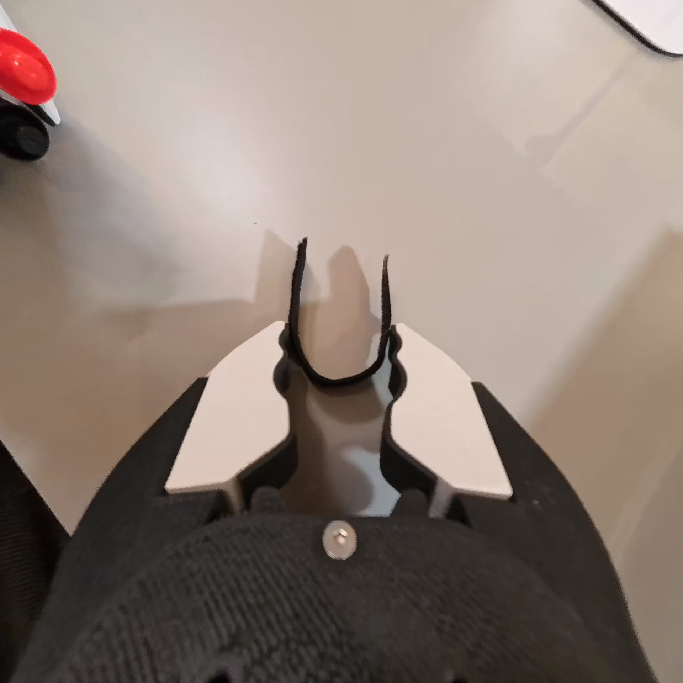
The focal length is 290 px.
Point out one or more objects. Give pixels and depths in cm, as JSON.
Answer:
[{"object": "black strap", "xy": [338, 384], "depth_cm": 14.2}, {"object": "beige table", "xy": [369, 129], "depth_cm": 17.8}, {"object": "black cap", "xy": [27, 138], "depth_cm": 10.2}, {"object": "red cap", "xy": [24, 79], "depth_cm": 9.4}]

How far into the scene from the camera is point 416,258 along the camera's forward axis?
6.43 inches

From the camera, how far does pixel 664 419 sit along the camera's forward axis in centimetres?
15.6

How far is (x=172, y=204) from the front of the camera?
0.156m

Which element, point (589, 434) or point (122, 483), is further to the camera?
point (589, 434)

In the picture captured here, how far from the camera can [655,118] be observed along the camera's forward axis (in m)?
0.201

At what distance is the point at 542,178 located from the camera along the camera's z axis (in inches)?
7.18

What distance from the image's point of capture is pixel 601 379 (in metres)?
0.158

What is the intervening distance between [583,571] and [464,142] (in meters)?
0.216

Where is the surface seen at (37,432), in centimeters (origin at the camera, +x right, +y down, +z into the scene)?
(-13.6, 4.1, 12.8)

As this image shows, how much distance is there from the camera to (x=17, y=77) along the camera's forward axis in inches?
3.66

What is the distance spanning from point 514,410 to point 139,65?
29.4 centimetres

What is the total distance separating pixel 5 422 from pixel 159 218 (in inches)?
4.64

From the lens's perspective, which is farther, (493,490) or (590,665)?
(493,490)

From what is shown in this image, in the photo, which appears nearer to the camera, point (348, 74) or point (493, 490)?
point (493, 490)

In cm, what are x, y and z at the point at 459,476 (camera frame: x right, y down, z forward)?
(2.7, 3.1, 6.5)

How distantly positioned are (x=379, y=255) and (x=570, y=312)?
11.5 centimetres

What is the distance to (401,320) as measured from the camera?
156 mm
